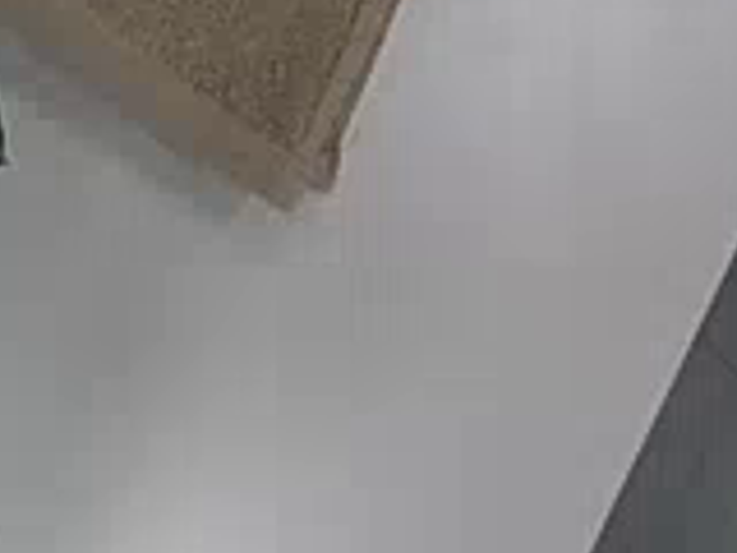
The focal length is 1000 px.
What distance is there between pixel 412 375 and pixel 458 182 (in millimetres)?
69

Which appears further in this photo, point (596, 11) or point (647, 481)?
point (647, 481)

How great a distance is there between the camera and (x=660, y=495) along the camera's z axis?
5.655 feet

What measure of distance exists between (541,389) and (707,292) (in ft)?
0.33

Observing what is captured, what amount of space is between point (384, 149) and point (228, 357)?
0.09m

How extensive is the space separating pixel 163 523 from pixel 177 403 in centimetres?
3.7

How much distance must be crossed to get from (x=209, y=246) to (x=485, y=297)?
11.0 cm

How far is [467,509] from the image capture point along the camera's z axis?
1.206 feet

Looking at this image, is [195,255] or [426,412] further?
[426,412]

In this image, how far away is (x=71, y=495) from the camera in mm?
280

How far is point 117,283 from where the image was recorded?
0.927ft

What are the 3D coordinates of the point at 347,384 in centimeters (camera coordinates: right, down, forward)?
(-0.7, 3.6, 33.1)

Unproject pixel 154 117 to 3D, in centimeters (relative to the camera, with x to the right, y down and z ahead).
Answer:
(-5.9, -4.3, 28.1)

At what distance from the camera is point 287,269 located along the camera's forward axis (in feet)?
1.03

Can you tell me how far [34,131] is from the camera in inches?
10.45

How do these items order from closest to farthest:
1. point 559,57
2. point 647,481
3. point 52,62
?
1. point 52,62
2. point 559,57
3. point 647,481

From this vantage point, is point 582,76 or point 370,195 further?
point 582,76

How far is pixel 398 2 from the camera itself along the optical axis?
32.5cm

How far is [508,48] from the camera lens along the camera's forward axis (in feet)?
1.17

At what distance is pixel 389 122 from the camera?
1.080 ft

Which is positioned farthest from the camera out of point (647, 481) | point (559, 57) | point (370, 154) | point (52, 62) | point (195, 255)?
point (647, 481)

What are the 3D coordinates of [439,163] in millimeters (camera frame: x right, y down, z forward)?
(24, -37, 343)

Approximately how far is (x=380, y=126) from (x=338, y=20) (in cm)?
3.7
